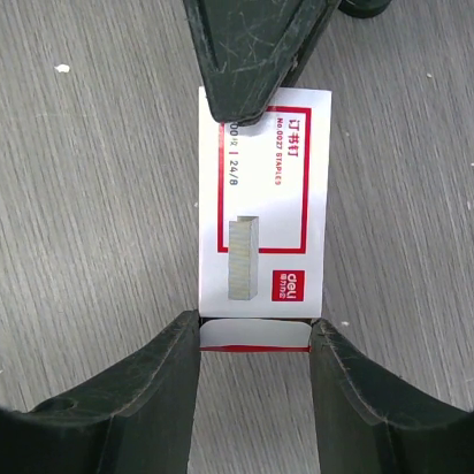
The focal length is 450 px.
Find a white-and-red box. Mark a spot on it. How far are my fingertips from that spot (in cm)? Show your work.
Where the fingertips would meet: at (254, 327), depth ≈ 14.9 cm
White-and-red box: at (265, 169), depth ≈ 13.6 cm
Ahead = object depth - fingertip depth = 13.6 - 14.9 = -1.3 cm
Right of the fingertips ≈ 0.3 cm
Down from the fingertips ≈ -4.9 cm
Straight-line distance = √(ahead² + right² + down²) = √((-1.3)² + 0.3² + (-4.9)²) = 5.1 cm
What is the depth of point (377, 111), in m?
0.224
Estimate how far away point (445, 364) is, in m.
0.232
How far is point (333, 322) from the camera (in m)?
0.220
